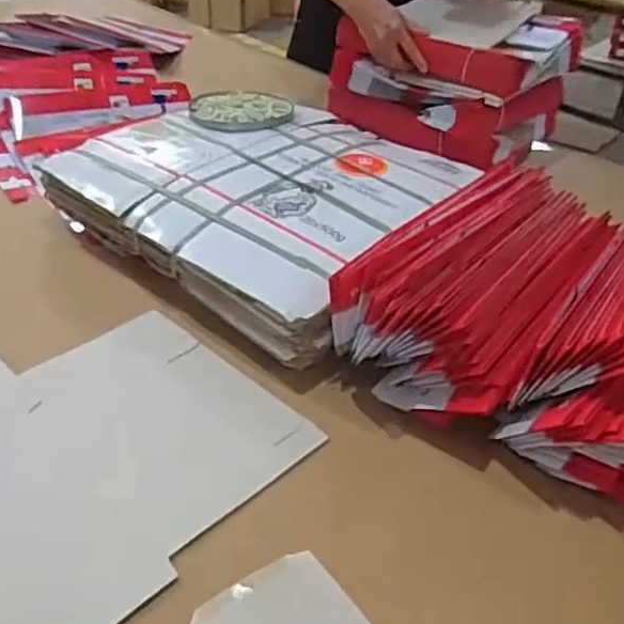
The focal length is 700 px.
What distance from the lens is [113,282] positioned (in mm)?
1017

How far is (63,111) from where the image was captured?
132.2 cm

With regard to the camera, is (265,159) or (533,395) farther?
(265,159)

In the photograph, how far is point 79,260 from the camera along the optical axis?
3.308 ft

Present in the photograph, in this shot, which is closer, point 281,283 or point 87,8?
point 281,283

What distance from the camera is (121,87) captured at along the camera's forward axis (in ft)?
4.50

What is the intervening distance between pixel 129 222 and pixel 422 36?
590 mm

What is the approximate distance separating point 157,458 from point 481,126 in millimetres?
724

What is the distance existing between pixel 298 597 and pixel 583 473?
299 millimetres

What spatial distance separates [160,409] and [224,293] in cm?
15.5

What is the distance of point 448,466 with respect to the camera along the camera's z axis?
71.1cm

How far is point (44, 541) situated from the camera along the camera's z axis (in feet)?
2.41

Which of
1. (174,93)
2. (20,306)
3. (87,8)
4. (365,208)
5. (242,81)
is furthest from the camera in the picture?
(87,8)

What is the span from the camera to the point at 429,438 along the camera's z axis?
0.73 meters

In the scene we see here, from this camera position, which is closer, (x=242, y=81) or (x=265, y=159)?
(x=265, y=159)

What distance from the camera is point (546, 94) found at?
128.5 centimetres

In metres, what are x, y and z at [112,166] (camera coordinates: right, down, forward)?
(-0.275, -0.202, 0.957)

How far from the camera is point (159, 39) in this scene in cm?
173.4

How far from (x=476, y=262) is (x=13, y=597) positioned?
0.58 meters

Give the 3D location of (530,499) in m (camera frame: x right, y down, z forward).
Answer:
(0.212, 0.182, 0.682)

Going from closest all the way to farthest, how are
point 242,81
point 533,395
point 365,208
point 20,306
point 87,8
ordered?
point 533,395
point 365,208
point 20,306
point 242,81
point 87,8

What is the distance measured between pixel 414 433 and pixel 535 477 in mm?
126

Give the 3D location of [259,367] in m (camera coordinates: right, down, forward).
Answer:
(-0.062, 0.064, 0.818)
